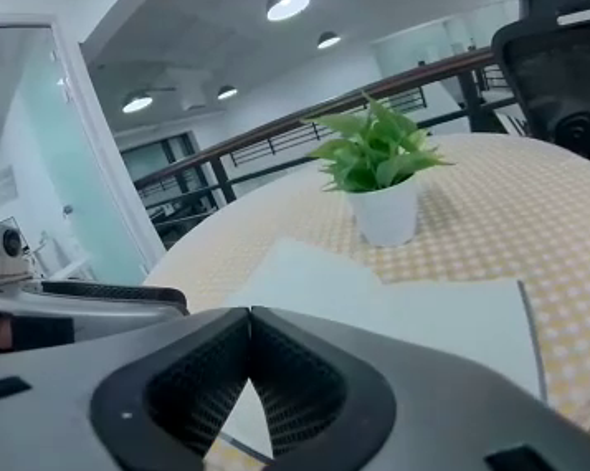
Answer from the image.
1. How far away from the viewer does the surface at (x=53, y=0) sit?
74.9 centimetres.
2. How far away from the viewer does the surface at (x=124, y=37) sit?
242.1 centimetres.
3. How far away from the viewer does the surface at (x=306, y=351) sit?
8.0 centimetres.
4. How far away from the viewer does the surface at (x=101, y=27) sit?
100.4 centimetres.
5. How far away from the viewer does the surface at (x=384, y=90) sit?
94.6 centimetres.
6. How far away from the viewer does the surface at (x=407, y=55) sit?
433.6 centimetres.
